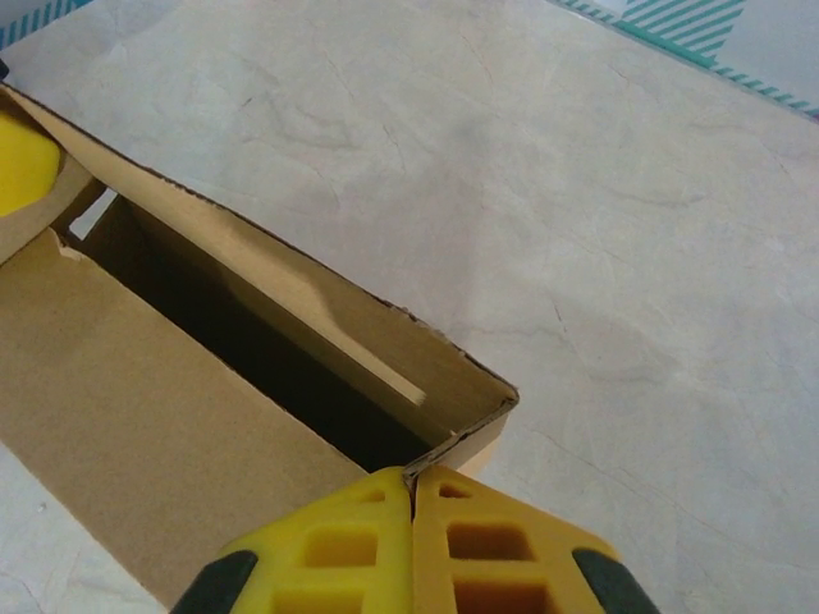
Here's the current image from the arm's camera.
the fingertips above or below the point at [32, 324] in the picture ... Below.
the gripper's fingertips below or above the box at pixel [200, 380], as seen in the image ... Below.
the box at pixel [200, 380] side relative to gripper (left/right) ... Left.
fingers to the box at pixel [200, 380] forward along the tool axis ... 3.9 centimetres.
